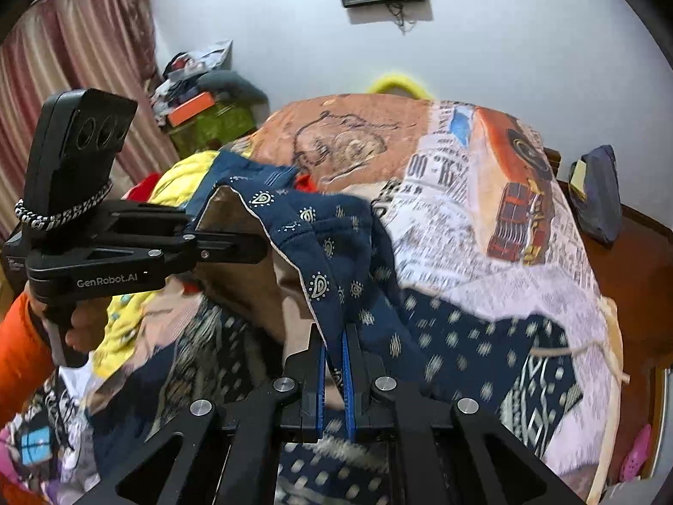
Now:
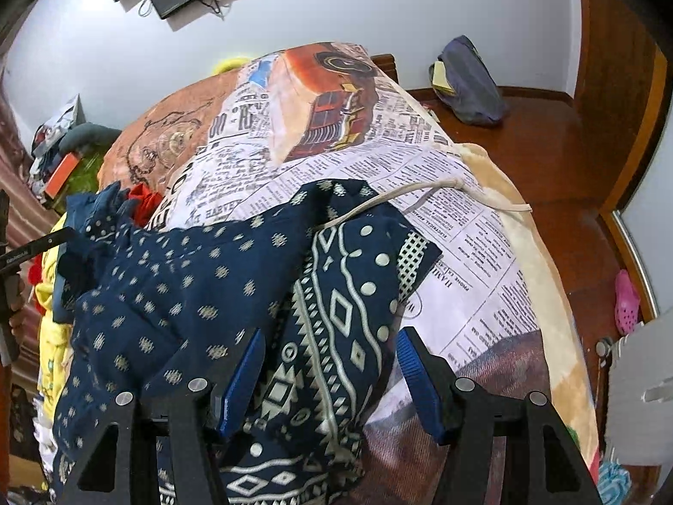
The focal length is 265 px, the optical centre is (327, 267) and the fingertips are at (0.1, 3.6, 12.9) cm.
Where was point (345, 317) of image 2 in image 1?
[536, 434]
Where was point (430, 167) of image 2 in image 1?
[589, 320]
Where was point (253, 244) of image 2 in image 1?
[490, 350]
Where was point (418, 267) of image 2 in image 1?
[570, 407]
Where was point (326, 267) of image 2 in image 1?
[532, 390]
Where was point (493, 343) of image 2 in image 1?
[579, 464]
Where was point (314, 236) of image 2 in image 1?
[526, 359]
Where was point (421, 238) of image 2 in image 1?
[578, 389]
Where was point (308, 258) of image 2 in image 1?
[519, 374]
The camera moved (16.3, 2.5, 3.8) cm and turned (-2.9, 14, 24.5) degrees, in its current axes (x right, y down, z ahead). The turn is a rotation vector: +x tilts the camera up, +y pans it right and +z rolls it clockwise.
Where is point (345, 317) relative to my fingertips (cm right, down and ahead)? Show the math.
In image 1: (536, 434)
Lens distortion: too large to triangulate
Estimated depth ≈ 14.2 cm
Right of the camera = (x − centre x) × depth / focal length = (345 − 327) × 14.2 / 265 = 1.0 cm
Down from the camera = (y − centre y) × depth / focal length = (317 − 267) × 14.2 / 265 = 2.7 cm
Offset = (right, down, depth) − fingertips = (1.0, 2.7, 14.2) − (0.1, 3.6, 12.9) = (0.9, -0.9, 1.3) cm
Between the fingers? maybe
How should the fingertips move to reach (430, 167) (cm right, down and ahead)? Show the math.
In image 1: (589, 320)
Lens distortion: too large to triangulate
Estimated depth ≈ 23.6 cm
Right of the camera ≈ 10.3 cm
Down from the camera ≈ -9.9 cm
Offset = (right, down, depth) − fingertips = (10.3, -9.9, 23.6) − (0.1, 3.6, 12.9) = (10.2, -13.5, 10.7) cm
Between the fingers? no
